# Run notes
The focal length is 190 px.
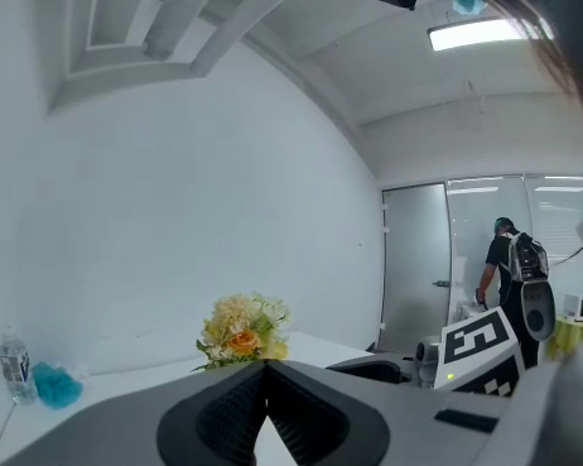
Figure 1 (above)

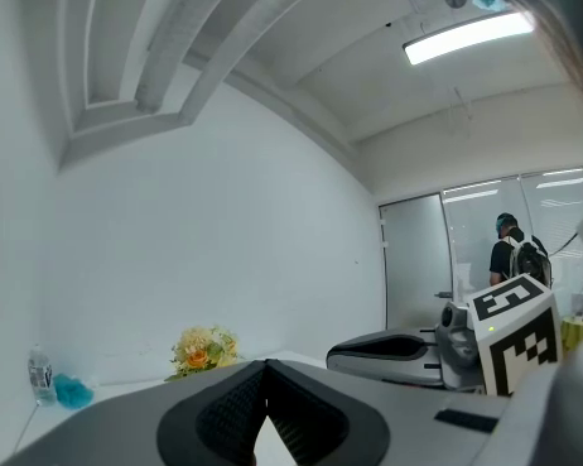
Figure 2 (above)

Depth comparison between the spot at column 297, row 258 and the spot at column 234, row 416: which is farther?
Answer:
spot at column 297, row 258
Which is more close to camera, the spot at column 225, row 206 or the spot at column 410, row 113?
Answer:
spot at column 225, row 206
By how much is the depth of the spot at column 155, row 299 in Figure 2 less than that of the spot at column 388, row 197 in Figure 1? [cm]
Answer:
173.1
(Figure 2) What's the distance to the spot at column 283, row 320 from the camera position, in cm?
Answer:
99.4
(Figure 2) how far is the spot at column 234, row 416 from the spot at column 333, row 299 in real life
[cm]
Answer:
142.1
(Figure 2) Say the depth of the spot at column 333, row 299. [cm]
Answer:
137.1
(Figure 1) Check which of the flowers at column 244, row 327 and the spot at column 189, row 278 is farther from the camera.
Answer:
spot at column 189, row 278
